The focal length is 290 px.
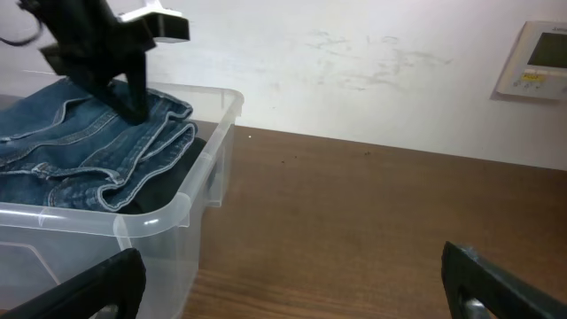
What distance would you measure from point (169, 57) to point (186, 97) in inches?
10.11

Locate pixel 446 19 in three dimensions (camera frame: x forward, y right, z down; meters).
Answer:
(0.496, 0.289, -0.243)

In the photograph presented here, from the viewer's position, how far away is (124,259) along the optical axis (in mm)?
81

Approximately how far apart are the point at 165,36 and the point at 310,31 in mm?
310

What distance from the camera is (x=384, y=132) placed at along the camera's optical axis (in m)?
0.608

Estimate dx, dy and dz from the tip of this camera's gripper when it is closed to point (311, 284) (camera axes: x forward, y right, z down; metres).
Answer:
(0.200, 0.032, 0.095)

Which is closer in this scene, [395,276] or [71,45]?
[71,45]

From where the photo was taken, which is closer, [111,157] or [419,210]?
[111,157]

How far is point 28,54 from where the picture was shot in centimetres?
63.1

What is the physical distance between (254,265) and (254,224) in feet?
0.215

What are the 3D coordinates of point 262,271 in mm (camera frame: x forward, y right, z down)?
(304, -19, 120)

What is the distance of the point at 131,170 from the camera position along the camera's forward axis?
245 millimetres

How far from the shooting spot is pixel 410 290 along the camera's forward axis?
0.988 feet

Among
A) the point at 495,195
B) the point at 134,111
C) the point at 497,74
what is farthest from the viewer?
the point at 497,74

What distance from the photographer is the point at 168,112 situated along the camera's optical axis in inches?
12.62

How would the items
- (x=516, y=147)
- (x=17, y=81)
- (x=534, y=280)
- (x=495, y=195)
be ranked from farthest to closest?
(x=17, y=81) > (x=516, y=147) > (x=495, y=195) > (x=534, y=280)

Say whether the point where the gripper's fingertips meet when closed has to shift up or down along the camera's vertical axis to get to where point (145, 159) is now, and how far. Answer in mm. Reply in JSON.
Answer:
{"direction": "up", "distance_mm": 34}

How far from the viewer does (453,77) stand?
1.768 ft

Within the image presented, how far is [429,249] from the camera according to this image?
1.172 feet

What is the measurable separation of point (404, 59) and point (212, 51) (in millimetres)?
374

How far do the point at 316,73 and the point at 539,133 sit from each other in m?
0.458

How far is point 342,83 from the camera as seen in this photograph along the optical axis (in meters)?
0.574

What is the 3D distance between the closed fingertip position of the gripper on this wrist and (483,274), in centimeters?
5.6

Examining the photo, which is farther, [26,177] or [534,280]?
[534,280]

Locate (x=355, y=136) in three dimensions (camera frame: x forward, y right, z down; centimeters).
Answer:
(62.2, 16.2, -4.6)

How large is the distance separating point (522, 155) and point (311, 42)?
0.495m

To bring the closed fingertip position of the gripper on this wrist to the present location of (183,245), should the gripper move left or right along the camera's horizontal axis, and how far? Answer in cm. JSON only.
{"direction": "left", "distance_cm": 7.7}
